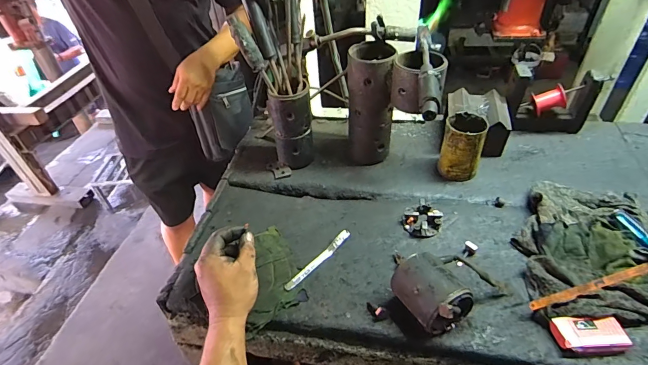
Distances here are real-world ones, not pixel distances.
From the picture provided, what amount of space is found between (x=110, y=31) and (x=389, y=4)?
668 mm

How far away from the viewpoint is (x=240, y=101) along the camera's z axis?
3.466 feet

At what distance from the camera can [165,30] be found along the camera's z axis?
0.884 metres

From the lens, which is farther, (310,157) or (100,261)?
(100,261)

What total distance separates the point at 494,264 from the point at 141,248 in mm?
1655

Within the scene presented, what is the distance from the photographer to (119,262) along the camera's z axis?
1.699 metres

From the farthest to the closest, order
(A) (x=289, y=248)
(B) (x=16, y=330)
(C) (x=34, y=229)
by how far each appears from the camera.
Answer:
(C) (x=34, y=229) → (B) (x=16, y=330) → (A) (x=289, y=248)

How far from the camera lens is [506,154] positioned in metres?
0.780

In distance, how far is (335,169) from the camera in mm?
779

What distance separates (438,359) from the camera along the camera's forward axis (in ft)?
1.651

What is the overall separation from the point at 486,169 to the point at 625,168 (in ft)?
0.908

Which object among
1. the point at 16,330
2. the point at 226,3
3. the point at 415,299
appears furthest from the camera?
the point at 16,330

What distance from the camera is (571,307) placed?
496mm

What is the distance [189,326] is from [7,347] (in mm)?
1764

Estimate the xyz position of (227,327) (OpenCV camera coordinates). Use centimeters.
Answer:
(-13.0, 19.6, 48.7)

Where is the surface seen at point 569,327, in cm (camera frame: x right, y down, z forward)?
(32.4, 19.2, 47.7)

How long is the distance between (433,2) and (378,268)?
2382 millimetres

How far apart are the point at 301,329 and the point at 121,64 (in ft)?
2.615

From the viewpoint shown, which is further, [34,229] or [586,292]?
[34,229]

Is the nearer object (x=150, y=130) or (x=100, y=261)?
(x=150, y=130)

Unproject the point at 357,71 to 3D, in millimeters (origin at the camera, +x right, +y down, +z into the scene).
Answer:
(60, -200, 653)

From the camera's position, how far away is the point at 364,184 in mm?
741

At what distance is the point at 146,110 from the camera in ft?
3.265
